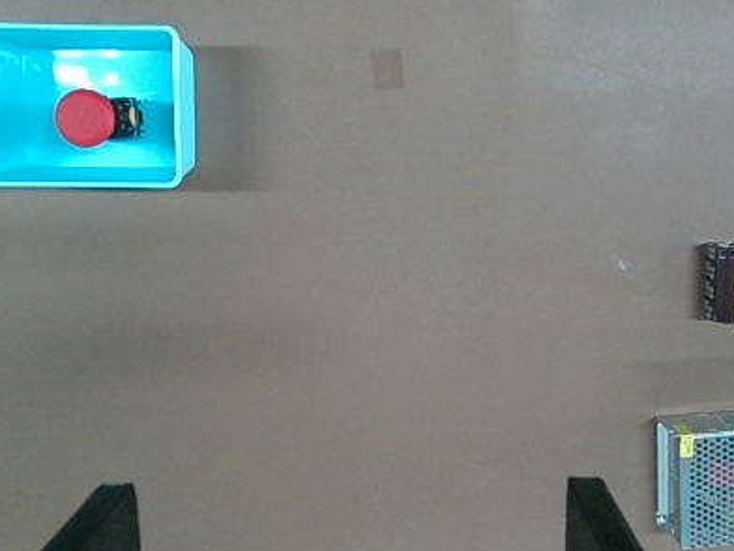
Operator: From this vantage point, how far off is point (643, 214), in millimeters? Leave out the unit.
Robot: 571
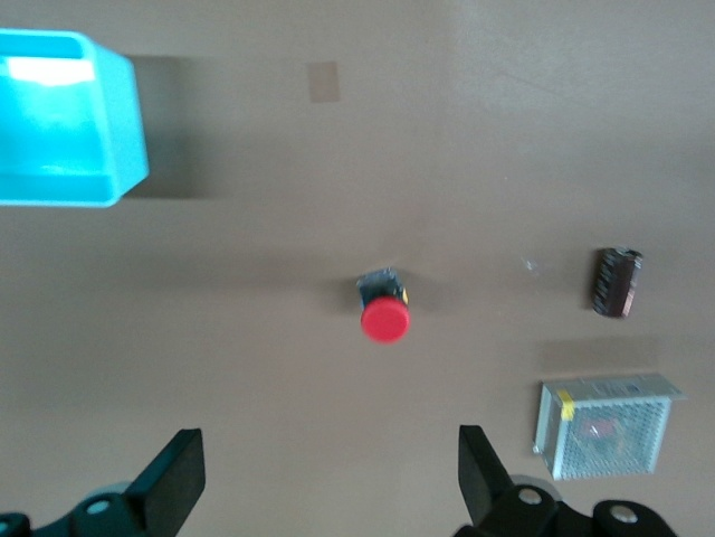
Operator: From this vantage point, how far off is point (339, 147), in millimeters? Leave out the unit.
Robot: 361
